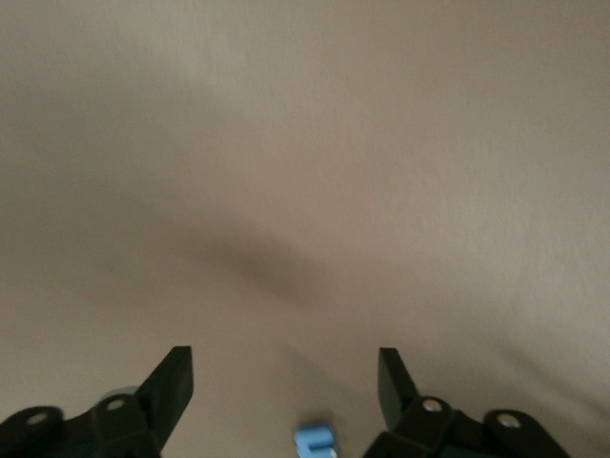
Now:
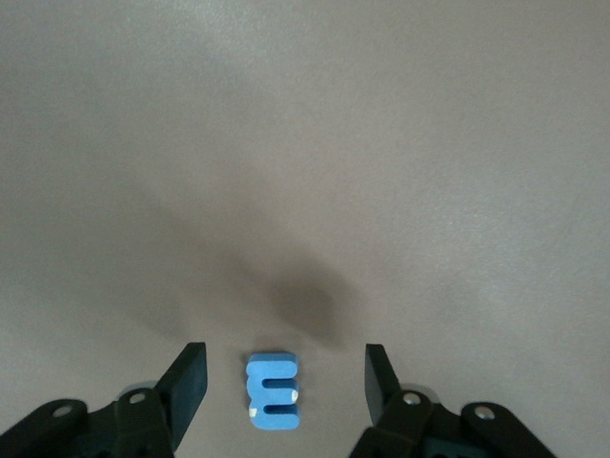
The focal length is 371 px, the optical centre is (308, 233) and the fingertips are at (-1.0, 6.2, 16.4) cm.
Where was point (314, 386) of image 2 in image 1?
[347, 444]
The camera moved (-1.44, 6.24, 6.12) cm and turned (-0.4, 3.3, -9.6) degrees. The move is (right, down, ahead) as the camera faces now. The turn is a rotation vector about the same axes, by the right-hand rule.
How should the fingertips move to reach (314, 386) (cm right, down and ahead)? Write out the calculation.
In image 1: (347, 444)
Lens distortion: small
Corrected for the turn = (347, 444) rotated by (0.4, -3.3, 9.6) degrees = (290, 442)
Parallax in y = 442 - 386 = 56 px
Pixels from centre = 442 - 233 = 209 px
Depth = (focal length * move down - pixels from centre * move ahead) / parallax = (371 * 6.24 - 209 * 6.12) / 56 = (2315.04 - 1279.08) / 56 = 1035.96 / 56 = 18.5 cm
Right of the camera = (x - centre x) * depth / focal length = (314 - 308) * 18.5 / 371 = 0.3 cm
Down from the camera = (y - centre y) * depth / focal length = (386 - 233) * 18.5 / 371 = 7.6 cm
Offset = (right, down, depth) - fingertips = (0.3, 7.6, 18.5) - (-1.0, 6.2, 16.4) = (1.3, 1.4, 2.1) cm
Between the fingers? no
